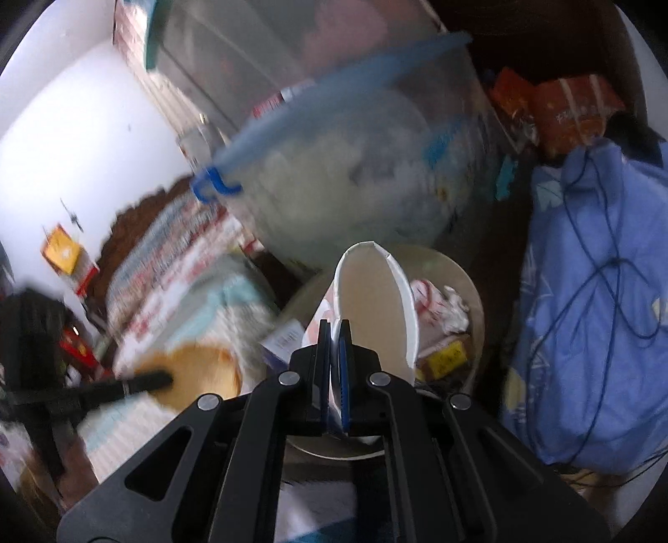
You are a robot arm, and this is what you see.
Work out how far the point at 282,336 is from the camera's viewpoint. ~23.2cm
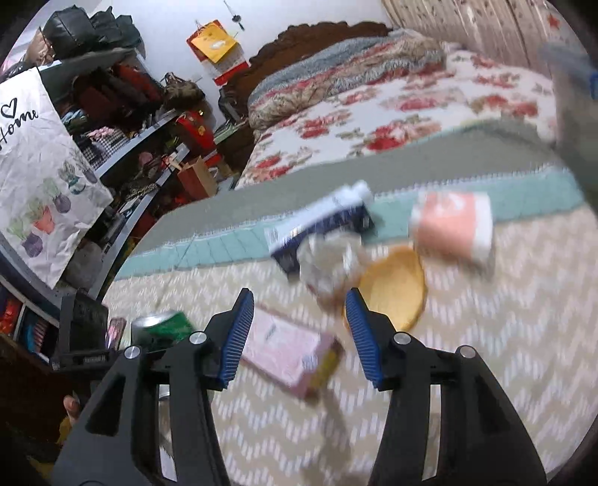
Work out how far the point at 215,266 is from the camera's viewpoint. ~35.4cm
